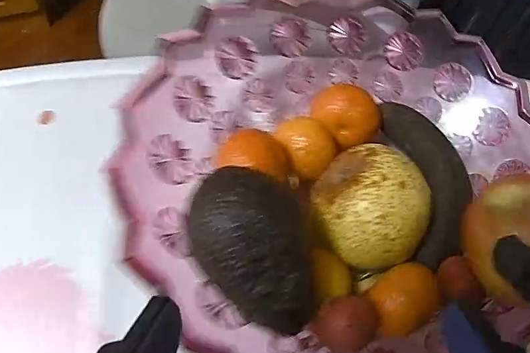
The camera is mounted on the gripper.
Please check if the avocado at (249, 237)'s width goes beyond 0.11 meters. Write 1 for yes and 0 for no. 0
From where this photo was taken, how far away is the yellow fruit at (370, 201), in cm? about 19.9 centimeters
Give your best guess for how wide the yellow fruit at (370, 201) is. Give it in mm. about 61 millimeters
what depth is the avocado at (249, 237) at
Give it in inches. about 6.4 inches
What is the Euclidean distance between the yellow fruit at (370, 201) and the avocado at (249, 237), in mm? about 67 millimeters
